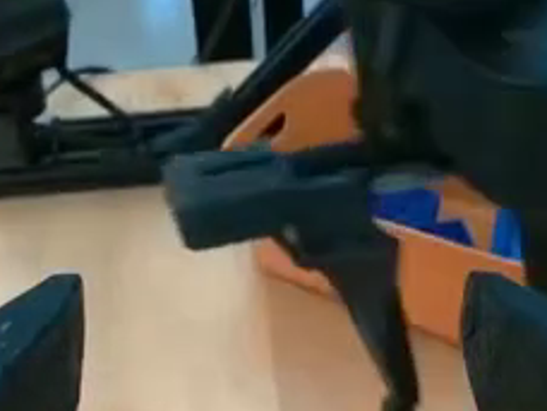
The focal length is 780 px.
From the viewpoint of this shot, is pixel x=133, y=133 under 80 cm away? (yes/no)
Yes
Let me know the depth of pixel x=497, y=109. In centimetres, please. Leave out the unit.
17.9
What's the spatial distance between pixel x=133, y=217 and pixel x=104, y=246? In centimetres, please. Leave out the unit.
3.3
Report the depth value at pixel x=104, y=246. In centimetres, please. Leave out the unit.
50.9
